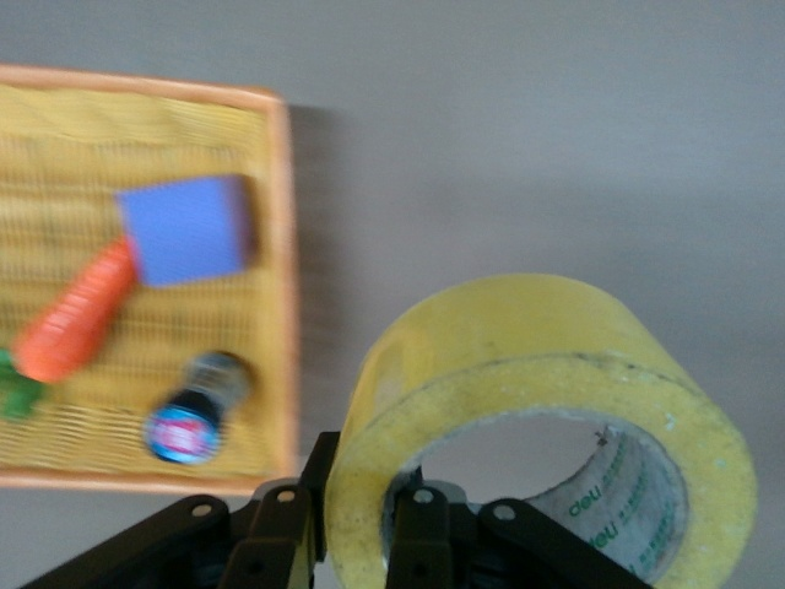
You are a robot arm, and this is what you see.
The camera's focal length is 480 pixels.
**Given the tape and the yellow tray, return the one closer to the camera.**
the tape

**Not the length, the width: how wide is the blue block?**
7.2 cm

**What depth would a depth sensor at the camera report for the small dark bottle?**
30.7 cm

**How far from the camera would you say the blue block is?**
29.2 cm

